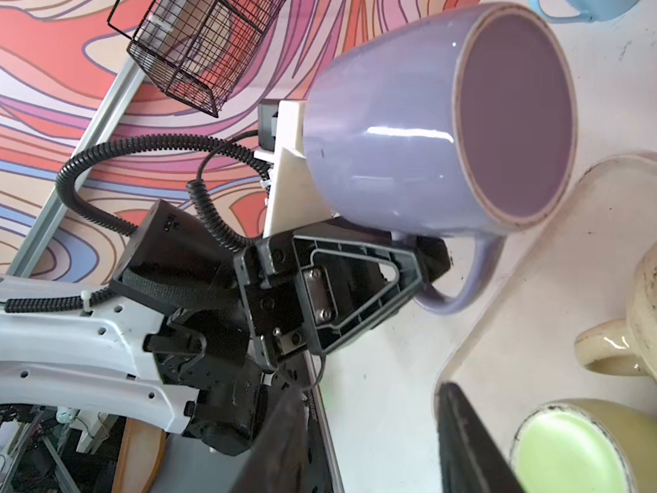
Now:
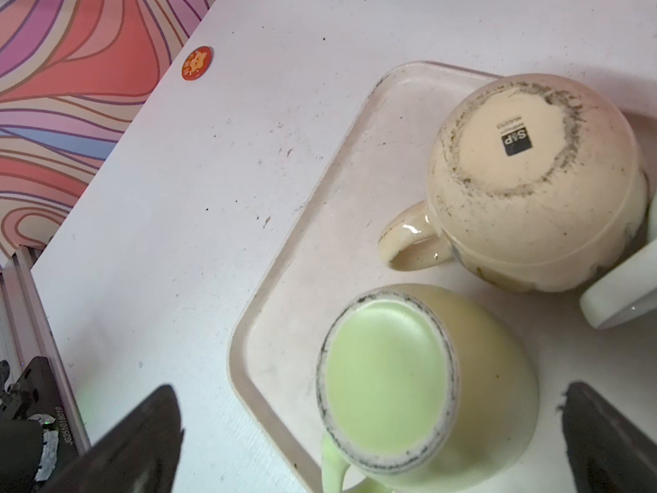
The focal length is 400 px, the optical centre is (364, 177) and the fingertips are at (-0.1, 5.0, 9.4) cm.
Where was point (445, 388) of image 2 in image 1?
out of view
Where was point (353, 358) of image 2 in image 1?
[540, 455]
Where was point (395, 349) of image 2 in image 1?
[577, 464]
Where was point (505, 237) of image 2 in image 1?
out of view
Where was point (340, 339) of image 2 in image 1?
[530, 435]
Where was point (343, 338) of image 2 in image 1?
[532, 435]
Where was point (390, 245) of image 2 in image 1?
[586, 353]
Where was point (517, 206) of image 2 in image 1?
out of view
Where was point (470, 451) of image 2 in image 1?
out of view
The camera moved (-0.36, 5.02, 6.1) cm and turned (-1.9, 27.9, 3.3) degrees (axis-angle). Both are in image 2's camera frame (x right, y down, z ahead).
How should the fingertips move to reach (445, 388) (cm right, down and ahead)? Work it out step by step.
In image 1: out of view, so can't triangulate
Estimated depth ≈ 13.4 cm
Right of the camera ≈ 2.7 cm
Down from the camera ≈ 6.7 cm
From the fingertips = (right, down, depth) - fingertips = (2.7, 6.7, 13.4) - (-0.1, 5.0, 9.4) = (2.8, 1.7, 4.0) cm
If I closed now, would that point be between the fingertips? no
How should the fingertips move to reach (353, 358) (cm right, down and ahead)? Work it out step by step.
In image 1: (540, 455)
Lens distortion: small, but non-square pixels can throw off triangulation
Estimated depth ≈ 15.3 cm
Right of the camera ≈ -0.4 cm
Down from the camera ≈ 6.5 cm
From the fingertips = (right, down, depth) - fingertips = (-0.4, 6.5, 15.3) - (-0.1, 5.0, 9.4) = (-0.3, 1.5, 5.9) cm
If I closed now, would that point be between the fingertips? no
